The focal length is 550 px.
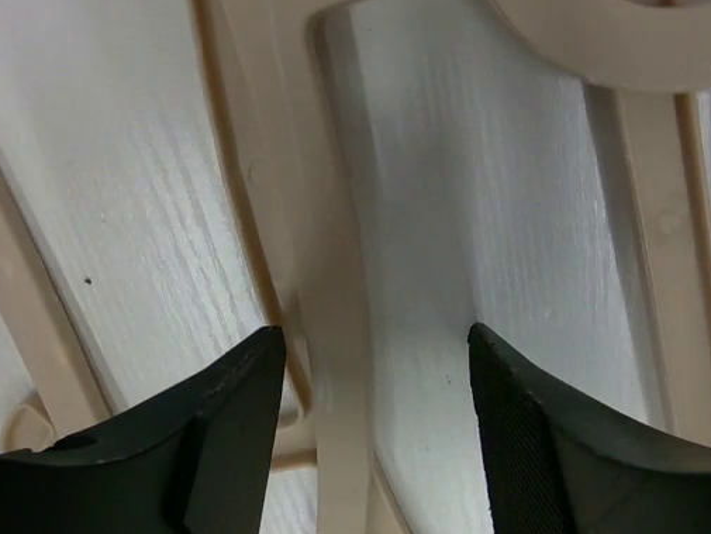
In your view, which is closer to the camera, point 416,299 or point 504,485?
point 504,485

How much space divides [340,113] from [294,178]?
0.062 ft

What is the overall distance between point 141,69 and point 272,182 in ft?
0.136

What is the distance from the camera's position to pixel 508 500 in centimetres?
10.2

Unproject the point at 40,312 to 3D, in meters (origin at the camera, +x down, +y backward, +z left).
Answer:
(0.014, -0.166, 0.095)

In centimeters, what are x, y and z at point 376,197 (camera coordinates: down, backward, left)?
(-1.7, -13.6, -0.5)

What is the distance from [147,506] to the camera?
6.5 cm

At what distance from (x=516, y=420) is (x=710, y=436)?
0.282 feet

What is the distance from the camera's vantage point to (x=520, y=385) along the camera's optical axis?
0.099 metres

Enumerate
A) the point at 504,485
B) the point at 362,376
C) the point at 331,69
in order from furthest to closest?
the point at 362,376 → the point at 331,69 → the point at 504,485

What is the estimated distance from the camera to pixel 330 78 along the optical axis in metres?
0.128

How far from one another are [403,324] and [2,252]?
11.8 centimetres

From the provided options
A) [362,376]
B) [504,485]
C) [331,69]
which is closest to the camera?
[504,485]

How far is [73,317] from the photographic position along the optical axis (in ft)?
0.543

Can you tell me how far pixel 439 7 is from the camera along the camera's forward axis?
4.65 inches

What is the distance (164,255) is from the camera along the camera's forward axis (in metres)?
0.152

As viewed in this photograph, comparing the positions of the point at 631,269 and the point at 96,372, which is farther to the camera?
the point at 96,372

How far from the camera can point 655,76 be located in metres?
0.116

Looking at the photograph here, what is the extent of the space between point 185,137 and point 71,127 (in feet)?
0.102

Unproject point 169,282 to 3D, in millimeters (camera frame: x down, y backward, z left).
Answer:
(4, -155, 52)

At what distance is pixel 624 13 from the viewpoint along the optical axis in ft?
0.369

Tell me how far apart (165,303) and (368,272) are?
0.197 feet
